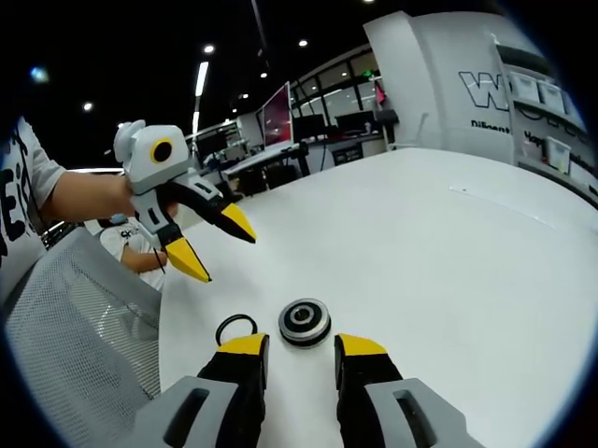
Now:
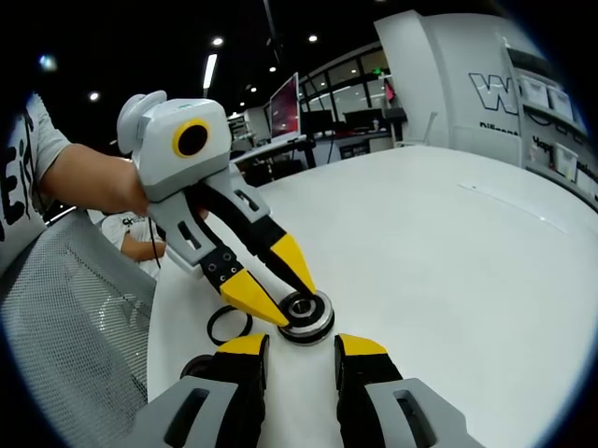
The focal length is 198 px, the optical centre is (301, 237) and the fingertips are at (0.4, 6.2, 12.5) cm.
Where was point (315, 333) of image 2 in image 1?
[314, 337]
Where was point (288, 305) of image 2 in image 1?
[289, 313]
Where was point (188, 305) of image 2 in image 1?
[195, 315]
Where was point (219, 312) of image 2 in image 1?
[226, 321]
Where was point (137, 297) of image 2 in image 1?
[139, 306]
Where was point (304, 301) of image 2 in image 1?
[303, 309]
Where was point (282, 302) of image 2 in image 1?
[284, 311]
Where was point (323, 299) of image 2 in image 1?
[321, 307]
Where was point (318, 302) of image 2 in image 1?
[315, 310]
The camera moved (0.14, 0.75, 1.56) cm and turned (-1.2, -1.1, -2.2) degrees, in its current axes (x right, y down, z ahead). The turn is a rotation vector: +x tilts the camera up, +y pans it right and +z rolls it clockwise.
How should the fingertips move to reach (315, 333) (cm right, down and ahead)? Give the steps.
Same point in image 1: (314, 337)
Lens distortion: small
Corrected for the turn = (314, 337) rotated by (1.2, 1.1, 2.2) degrees = (314, 332)
Disparity in x = 314 - 315 = -1 px, too small to triangulate
Estimated depth: about 11.8 cm
Right of the camera: about 0.9 cm
Down from the camera: about 6.2 cm
From the fingertips = (right, down, depth) - fingertips = (0.9, 6.2, 11.8) - (0.4, 6.2, 12.5) = (0.5, 0.0, -0.7) cm
Between the fingers? yes
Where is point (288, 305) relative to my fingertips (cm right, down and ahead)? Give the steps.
Same point in image 1: (289, 313)
Lens distortion: small
Corrected for the turn = (289, 313) rotated by (1.2, 1.1, 2.2) degrees = (290, 308)
Disparity in y = 308 - 305 = 3 px, too small to triangulate
Estimated depth: about 13.6 cm
Right of the camera: about -0.9 cm
Down from the camera: about 4.9 cm
From the fingertips = (right, down, depth) - fingertips = (-0.9, 4.9, 13.6) - (0.4, 6.2, 12.5) = (-1.3, -1.3, 1.1) cm
Between the fingers? maybe
